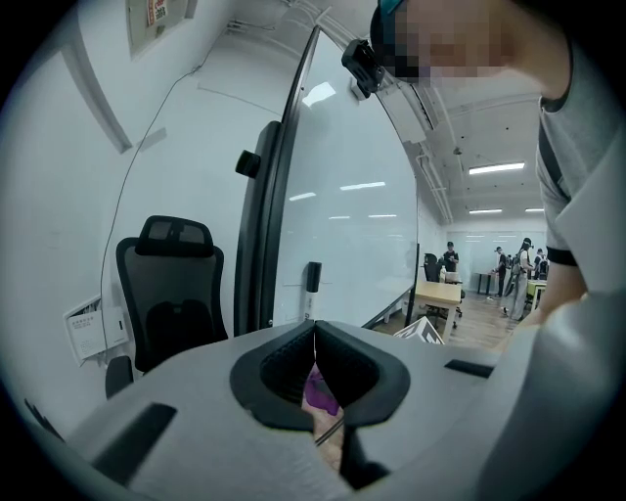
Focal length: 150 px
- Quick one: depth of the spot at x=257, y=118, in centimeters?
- approx. 91.7 cm
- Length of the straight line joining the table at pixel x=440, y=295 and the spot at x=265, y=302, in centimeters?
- approx. 141.1 cm
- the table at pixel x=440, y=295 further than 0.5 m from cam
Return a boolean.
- true
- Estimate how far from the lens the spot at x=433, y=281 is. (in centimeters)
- approx. 200.0 cm
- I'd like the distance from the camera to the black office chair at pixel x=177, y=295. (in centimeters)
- approx. 54.2 cm
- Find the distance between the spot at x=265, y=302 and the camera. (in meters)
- approx. 0.142 m
